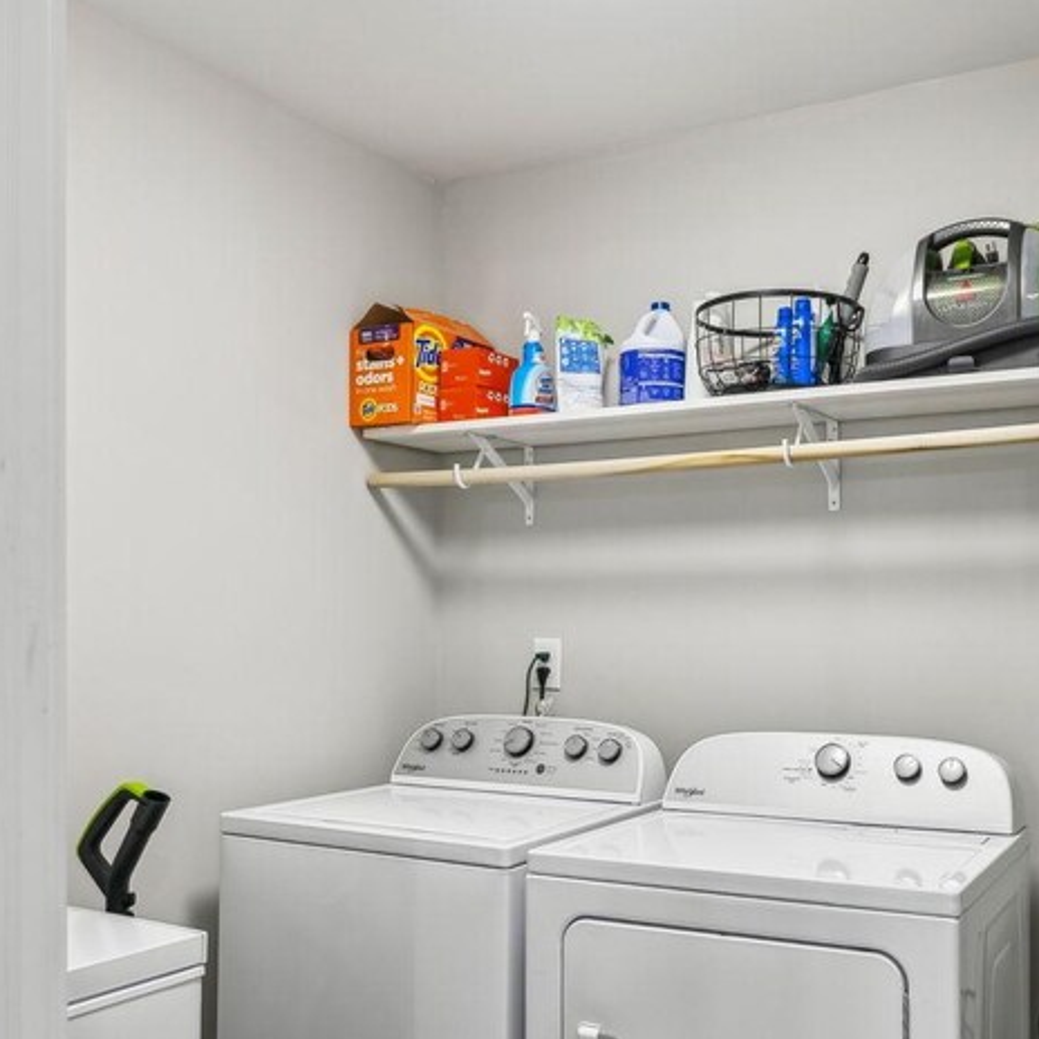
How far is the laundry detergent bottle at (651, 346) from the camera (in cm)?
256.8
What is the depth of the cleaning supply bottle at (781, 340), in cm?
240.0
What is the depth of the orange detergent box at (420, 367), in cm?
275.6
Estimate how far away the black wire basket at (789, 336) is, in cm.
243.7
